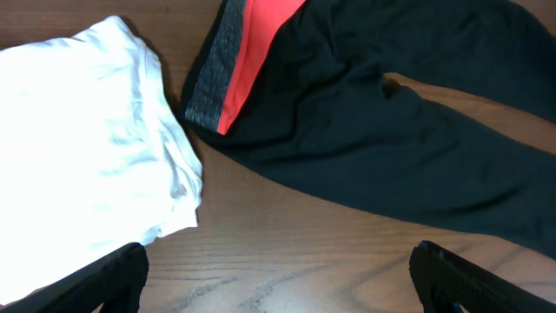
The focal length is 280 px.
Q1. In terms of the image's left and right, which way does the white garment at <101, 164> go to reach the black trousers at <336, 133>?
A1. right

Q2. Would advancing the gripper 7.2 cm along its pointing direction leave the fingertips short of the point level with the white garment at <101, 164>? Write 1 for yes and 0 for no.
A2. 1

